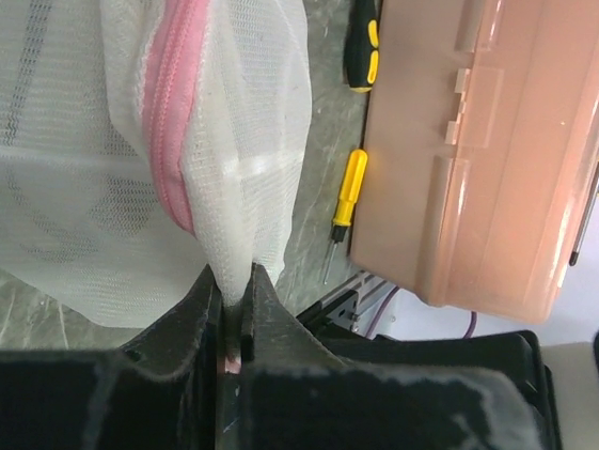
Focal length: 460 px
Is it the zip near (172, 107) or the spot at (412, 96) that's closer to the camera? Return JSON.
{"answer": "zip near (172, 107)"}

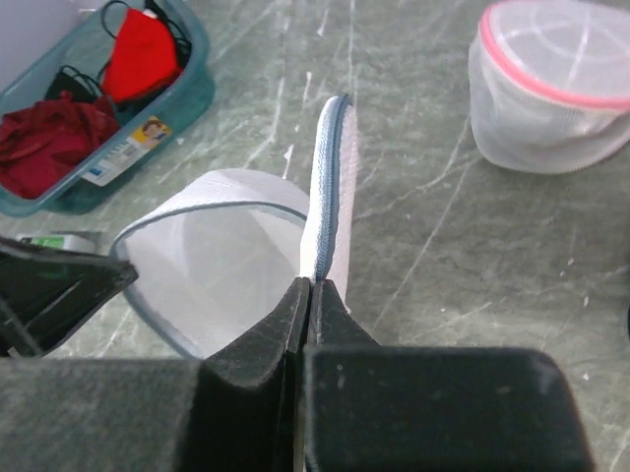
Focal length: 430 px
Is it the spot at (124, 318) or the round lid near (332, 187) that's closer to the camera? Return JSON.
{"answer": "round lid near (332, 187)"}

